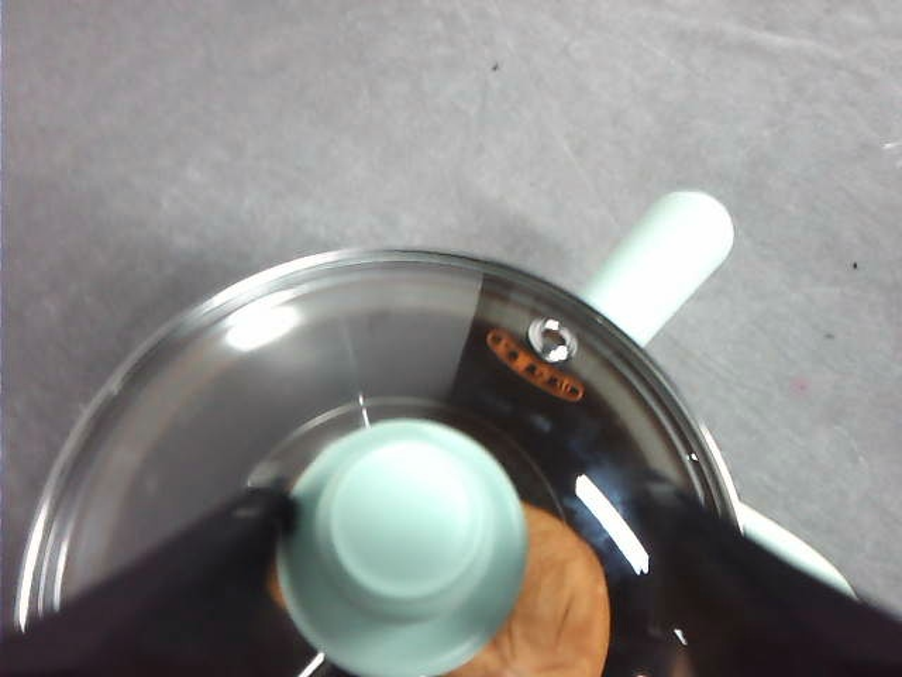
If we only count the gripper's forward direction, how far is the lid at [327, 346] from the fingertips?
Approximately 67 mm.
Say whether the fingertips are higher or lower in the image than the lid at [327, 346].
Lower.
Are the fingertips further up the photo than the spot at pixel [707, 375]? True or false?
False.
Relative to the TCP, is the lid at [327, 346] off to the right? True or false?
False
